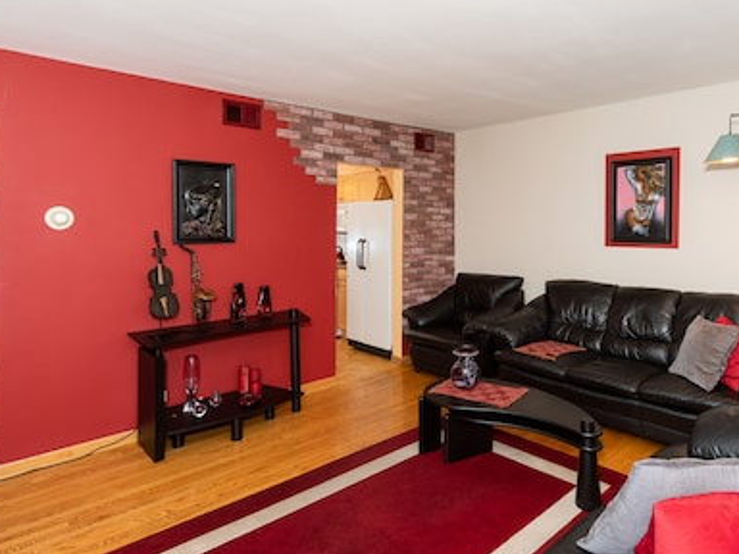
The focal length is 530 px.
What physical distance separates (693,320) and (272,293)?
3.25 meters

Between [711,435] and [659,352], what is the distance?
189 centimetres

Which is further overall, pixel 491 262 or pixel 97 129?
pixel 491 262

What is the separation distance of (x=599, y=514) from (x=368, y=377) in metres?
3.53

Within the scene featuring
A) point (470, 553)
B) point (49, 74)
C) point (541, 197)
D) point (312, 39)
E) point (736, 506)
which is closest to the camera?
point (736, 506)

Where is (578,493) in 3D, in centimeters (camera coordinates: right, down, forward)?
(108, 110, 270)

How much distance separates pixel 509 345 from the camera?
419cm

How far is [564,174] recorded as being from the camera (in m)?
4.67

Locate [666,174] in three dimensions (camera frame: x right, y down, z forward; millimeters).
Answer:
(2393, -825, 3921)

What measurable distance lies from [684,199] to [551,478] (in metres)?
2.42

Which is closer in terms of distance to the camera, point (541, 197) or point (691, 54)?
point (691, 54)

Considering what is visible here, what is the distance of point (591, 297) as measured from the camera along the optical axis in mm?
4262

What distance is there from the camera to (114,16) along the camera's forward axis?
268 centimetres

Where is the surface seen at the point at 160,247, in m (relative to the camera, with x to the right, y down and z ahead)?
(-1.44, -0.23, 3.94)

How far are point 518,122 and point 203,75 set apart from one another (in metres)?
2.95

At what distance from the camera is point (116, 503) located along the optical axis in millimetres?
3109

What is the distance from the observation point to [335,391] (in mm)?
4762

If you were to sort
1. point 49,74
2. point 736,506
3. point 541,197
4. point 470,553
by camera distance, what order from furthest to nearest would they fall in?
1. point 541,197
2. point 49,74
3. point 470,553
4. point 736,506

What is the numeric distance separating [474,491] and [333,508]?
0.75 meters

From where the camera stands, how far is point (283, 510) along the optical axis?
9.50ft

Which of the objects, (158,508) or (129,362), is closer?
(158,508)

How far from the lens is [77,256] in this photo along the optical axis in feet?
12.0

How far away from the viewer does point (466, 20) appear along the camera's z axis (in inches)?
99.3
